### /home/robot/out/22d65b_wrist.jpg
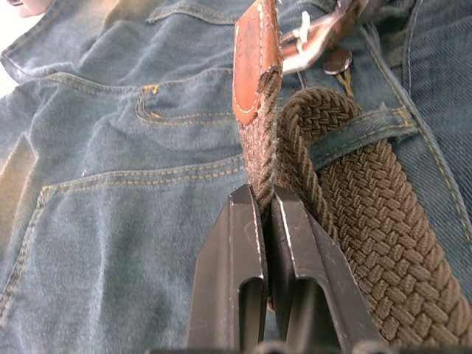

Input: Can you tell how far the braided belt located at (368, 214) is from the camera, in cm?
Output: 11.9 cm
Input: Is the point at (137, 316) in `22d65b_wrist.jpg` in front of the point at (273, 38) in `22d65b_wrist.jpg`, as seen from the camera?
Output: no
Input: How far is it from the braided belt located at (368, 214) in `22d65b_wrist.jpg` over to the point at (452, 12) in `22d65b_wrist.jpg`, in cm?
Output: 12.3 cm
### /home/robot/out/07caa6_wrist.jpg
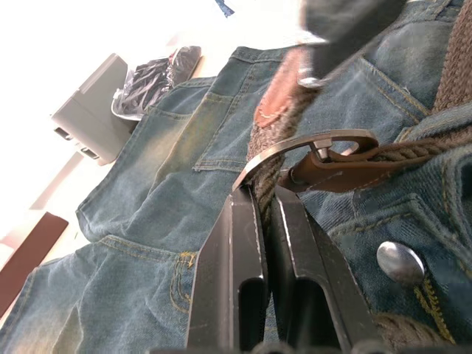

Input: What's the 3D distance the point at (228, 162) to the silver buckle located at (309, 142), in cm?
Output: 16.4 cm
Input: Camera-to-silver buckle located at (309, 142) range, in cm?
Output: 8.0 cm
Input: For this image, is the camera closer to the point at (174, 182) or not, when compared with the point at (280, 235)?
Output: no
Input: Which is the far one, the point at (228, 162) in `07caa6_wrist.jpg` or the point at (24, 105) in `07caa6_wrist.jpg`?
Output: the point at (24, 105) in `07caa6_wrist.jpg`
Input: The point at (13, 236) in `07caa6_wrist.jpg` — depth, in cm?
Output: 44.2 cm
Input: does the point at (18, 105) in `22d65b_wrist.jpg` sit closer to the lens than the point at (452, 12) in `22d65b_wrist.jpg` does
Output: no
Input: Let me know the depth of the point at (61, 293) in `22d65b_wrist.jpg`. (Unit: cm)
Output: 16.7 cm
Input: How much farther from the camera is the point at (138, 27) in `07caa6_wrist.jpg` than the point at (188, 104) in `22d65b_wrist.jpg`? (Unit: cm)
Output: 64.5 cm
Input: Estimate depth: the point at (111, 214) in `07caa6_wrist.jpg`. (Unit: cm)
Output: 32.2 cm
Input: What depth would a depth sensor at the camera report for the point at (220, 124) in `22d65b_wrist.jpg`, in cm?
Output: 17.6 cm
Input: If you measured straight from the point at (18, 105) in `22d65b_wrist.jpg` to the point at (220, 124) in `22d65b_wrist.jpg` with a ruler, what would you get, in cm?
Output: 22.6 cm
